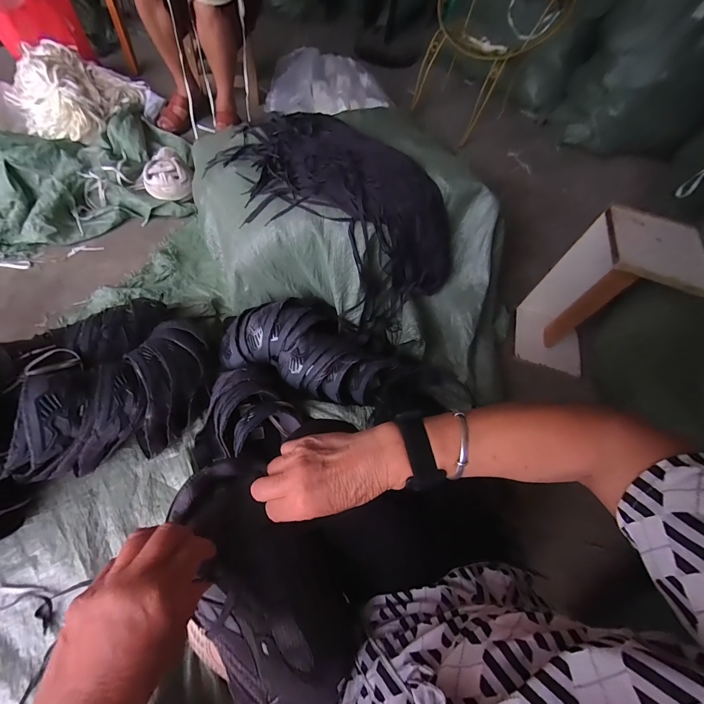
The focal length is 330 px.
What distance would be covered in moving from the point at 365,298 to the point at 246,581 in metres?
0.68

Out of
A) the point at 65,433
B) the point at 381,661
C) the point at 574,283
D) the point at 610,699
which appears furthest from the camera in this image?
the point at 574,283

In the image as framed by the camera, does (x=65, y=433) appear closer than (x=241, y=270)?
Yes

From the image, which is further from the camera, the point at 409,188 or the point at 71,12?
the point at 71,12

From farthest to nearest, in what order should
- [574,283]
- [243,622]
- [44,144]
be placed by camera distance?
[44,144], [574,283], [243,622]

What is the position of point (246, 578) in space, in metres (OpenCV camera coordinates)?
(-0.096, 0.207, 0.300)

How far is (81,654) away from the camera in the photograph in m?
0.20

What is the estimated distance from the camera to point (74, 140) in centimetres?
122.2

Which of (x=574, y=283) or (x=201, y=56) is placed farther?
(x=201, y=56)

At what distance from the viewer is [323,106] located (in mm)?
1379

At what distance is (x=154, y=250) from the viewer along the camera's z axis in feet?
3.27

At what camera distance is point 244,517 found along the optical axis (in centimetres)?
31.4

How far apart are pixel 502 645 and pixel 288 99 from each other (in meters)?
1.62

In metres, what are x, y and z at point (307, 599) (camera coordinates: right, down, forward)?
(-0.043, 0.239, 0.319)

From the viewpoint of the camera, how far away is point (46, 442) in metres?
0.56

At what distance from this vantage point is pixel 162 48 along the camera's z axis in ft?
3.86

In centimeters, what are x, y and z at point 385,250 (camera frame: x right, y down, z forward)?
(8.5, -25.3, 82.3)

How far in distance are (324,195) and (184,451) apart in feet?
2.18

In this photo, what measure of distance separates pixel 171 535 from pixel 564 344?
1.35m

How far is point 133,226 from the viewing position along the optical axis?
109.8 centimetres

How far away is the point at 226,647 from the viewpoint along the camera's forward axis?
313 mm

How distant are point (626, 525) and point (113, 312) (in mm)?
930

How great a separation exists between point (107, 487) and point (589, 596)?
104.8 centimetres
